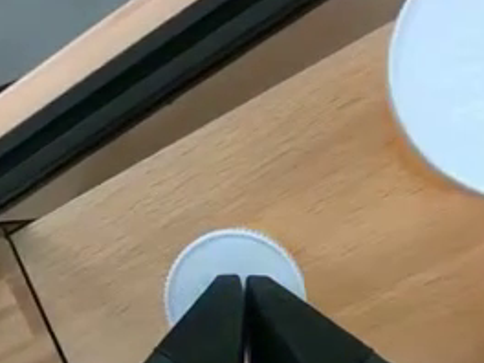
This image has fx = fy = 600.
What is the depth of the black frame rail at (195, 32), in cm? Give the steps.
Physical size ≈ 2.3 cm
Edges: (182, 12), (219, 68)
Apparent size = √((219 - 182)² + (68 - 12)²) = 67 px
Distance = focal length · physical size / apparent size = 600 · 2.3 / 67 = 20.6 cm
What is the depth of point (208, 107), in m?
0.22
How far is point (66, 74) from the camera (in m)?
0.23
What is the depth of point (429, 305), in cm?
15.8
